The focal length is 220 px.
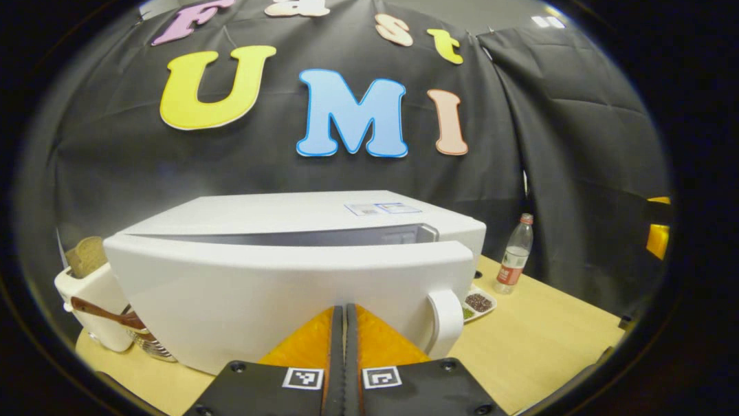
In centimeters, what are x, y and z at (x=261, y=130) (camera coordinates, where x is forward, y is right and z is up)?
(50.5, -28.4, 23.8)

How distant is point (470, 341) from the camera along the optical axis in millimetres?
323

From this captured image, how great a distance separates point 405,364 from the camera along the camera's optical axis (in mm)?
74

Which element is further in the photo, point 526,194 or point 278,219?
point 526,194

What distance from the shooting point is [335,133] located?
597 mm

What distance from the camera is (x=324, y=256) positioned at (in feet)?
0.463

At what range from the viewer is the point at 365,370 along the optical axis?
0.215 feet

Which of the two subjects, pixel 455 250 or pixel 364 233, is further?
pixel 364 233

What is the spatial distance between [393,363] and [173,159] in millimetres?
654

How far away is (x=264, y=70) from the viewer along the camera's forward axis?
1.543 ft

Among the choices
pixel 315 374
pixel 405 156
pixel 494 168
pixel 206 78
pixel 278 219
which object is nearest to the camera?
pixel 315 374

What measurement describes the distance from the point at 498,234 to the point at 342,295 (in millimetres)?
989

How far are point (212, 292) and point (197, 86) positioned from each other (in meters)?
0.644

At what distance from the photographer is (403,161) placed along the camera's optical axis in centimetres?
70.5

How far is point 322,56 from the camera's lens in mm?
539

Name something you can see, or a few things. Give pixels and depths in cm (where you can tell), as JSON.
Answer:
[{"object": "white toaster", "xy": [85, 288]}, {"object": "curved white handle", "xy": [446, 322]}, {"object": "white microwave", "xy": [288, 216], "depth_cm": 23.5}, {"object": "utensil rack", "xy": [147, 340]}, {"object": "small bottle", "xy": [513, 254], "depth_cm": 44.9}]

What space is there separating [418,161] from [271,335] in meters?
0.709

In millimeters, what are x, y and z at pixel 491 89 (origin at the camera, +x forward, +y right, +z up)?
(843, 648, 677)
